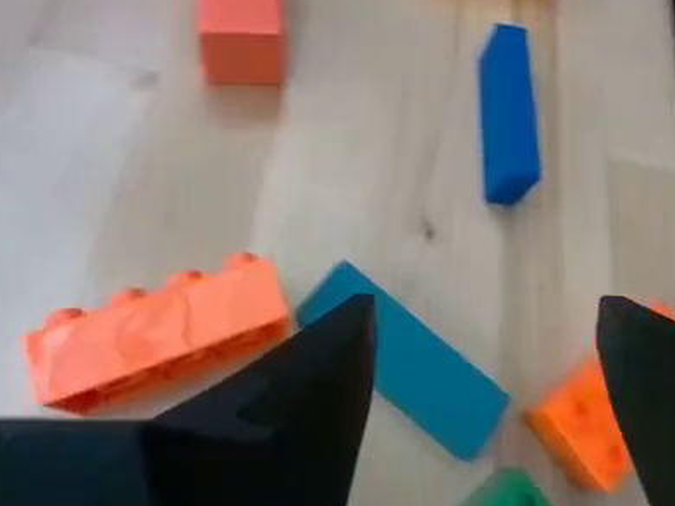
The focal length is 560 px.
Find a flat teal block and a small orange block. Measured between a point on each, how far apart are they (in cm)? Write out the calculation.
Flat teal block: at (407, 360), depth ≈ 17.8 cm
Small orange block: at (588, 422), depth ≈ 17.9 cm
Offset in the image plane ≈ 6.1 cm
Depth offset = 17.9 − 17.8 = 0.1 cm
Straight-line distance = √(offset in the image plane² + depth offset²) = √(6.1² + 0.1²) = 6.1 cm
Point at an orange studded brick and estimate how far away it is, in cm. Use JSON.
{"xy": [159, 327], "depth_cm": 14.7}
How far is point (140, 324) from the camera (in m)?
0.146
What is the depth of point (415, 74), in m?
0.241
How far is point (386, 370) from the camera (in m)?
0.176
